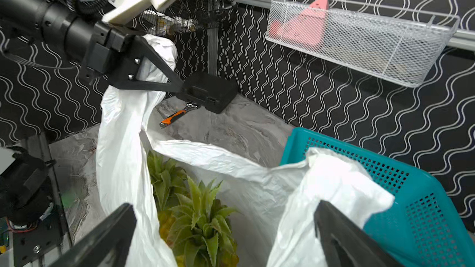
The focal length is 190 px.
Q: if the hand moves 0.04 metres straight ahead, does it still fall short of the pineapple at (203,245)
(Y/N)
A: Y.
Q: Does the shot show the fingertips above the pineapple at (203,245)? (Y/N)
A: Y.
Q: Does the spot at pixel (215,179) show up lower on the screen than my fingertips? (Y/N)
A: N.
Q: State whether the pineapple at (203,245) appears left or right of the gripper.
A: left
